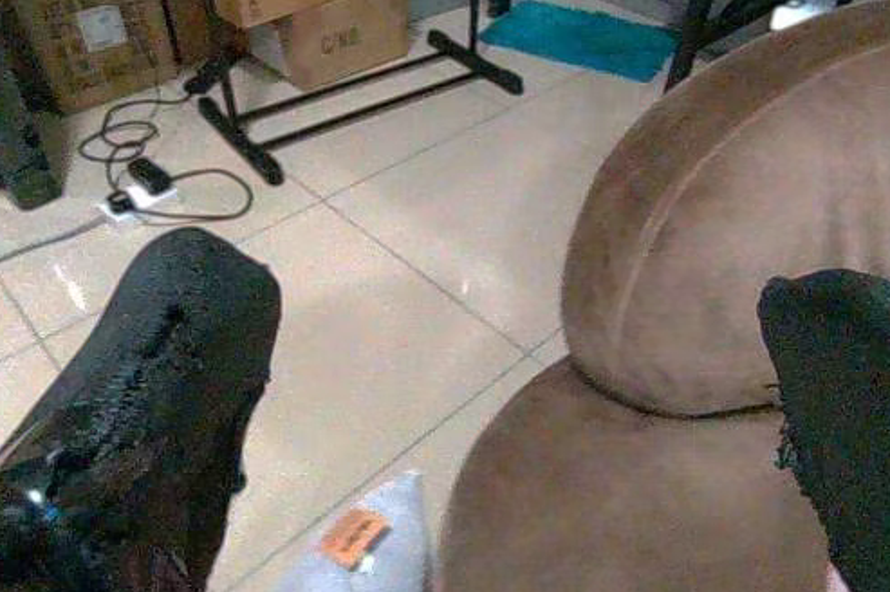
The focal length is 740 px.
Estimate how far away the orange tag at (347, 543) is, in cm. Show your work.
True size ≈ 4.4 cm
Endpoints: (333, 561), (373, 512)
Size in the image = √((373 − 333)² + (561 − 512)²) = 63 px
Depth = focal length × true size ÷ size in the image = 740 × 4.4 ÷ 63 = 51.7 cm
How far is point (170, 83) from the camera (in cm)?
172.6
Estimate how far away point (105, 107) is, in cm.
165.5
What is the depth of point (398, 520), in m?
0.550
